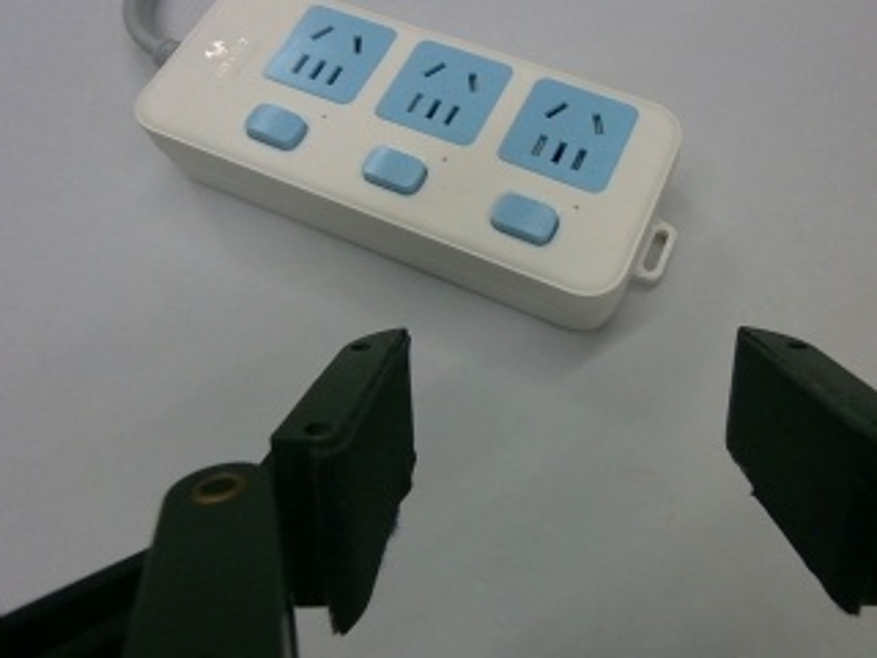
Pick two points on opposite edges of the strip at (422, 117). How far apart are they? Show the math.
Real size ~ 7.3 cm
Endpoints: (378, 249), (449, 39)
Size in the image = sqrt((449 - 378)**2 + (249 - 39)**2) = 222 px
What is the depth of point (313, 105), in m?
0.18
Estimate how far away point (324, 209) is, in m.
0.18
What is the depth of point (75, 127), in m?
0.22
